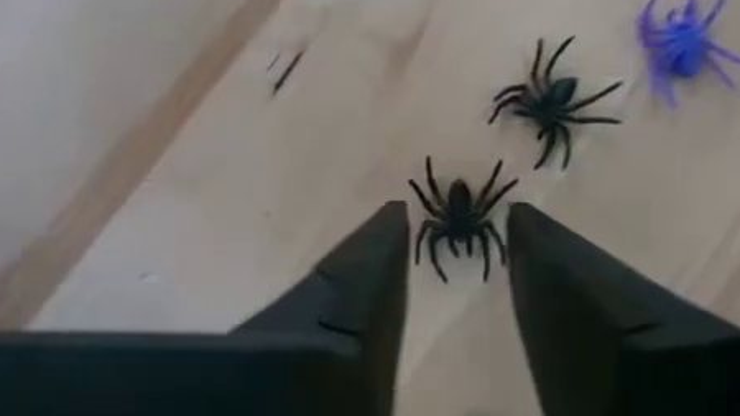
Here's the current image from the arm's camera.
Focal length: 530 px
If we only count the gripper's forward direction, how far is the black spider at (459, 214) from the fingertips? Around 3.0 cm to go.
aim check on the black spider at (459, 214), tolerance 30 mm Yes.
